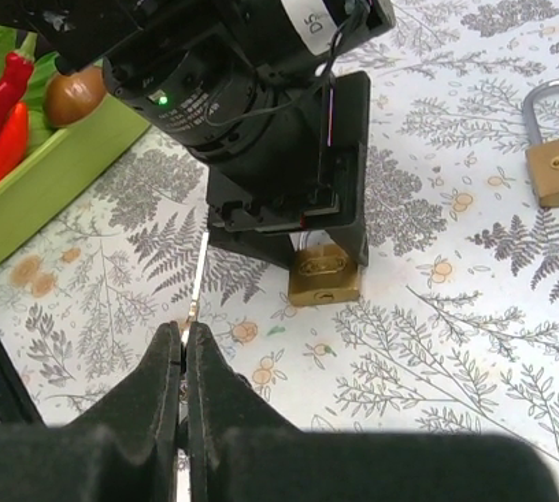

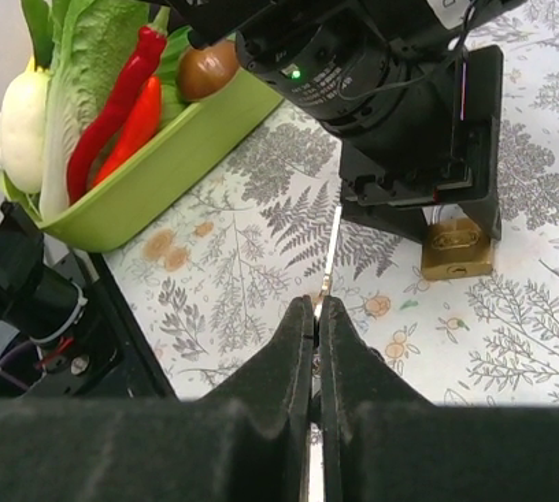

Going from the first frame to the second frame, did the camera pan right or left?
left
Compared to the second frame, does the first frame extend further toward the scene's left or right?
right
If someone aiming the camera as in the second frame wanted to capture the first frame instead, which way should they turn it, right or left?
right
